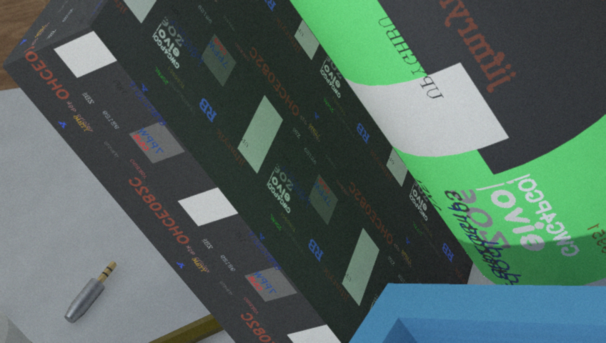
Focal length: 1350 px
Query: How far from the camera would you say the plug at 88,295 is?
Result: 65.1 centimetres
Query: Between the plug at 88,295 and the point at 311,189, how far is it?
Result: 25.6 centimetres
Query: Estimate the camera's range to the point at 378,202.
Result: 45.5 centimetres
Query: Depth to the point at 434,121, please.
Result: 36.4 centimetres
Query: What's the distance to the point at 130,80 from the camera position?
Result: 36.9 centimetres
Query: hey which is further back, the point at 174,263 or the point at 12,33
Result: the point at 12,33
